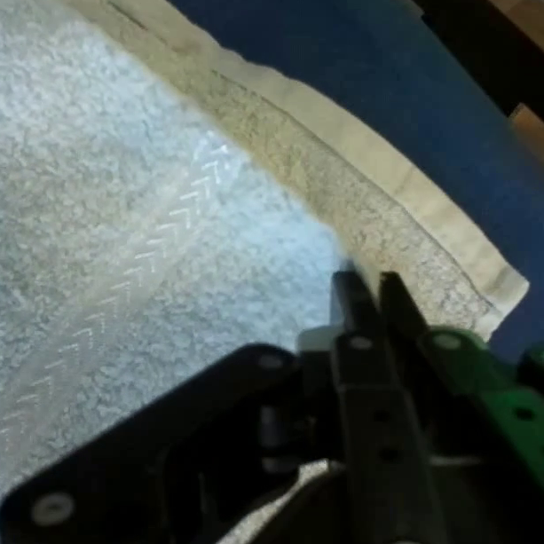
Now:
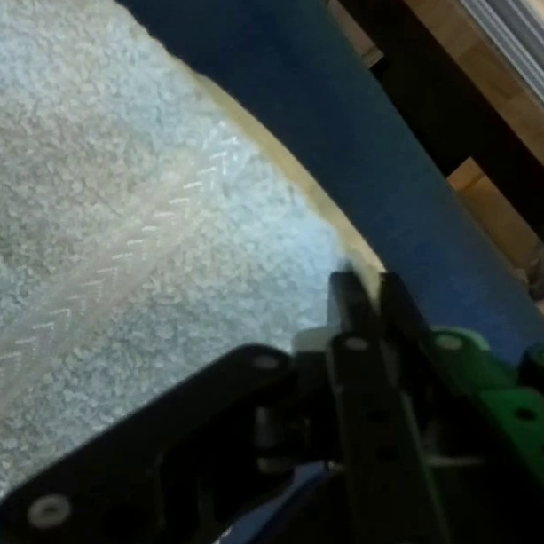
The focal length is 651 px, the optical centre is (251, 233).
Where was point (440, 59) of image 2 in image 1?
[488, 13]
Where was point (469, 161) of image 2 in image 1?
[522, 106]
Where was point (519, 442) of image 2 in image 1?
on the gripper
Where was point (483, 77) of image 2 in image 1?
[535, 27]
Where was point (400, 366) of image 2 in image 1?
on the gripper
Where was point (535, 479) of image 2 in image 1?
on the gripper
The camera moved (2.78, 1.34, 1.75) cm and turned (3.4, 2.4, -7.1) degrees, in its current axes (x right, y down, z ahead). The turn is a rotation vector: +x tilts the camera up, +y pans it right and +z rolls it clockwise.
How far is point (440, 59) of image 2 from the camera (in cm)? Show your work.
Match in image 1: (488, 13)
Lens distortion: small
With the camera's turn undone = (488, 13) rotated by (-3.4, -2.4, 7.1) degrees = (476, 86)
Disparity in x = 476 − 440 = 36 px
Pixels from centre = 476 − 251 = 225 px
Depth = (focal length × move right − pixels from centre × move ahead) / disparity = (651 × 2.78 − 225 × 1.75) / 36 = (1809.78 − 393.75) / 36 = 1416.03 / 36 = 39.3 cm
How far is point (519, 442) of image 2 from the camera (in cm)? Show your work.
Match in image 1: it moves with the camera, so can't triangulate
Depth by eye ≈ 9.1 cm
